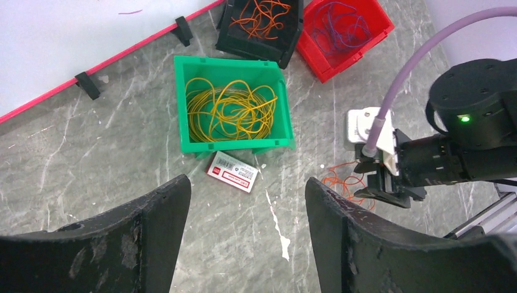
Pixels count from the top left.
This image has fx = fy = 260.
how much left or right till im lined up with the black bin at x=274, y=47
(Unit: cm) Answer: Right by 2.9 centimetres.
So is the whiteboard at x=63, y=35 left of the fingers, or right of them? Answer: Left.
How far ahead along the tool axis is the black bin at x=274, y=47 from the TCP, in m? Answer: 0.310 metres.
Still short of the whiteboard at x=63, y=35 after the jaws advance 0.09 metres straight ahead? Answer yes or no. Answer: Yes.
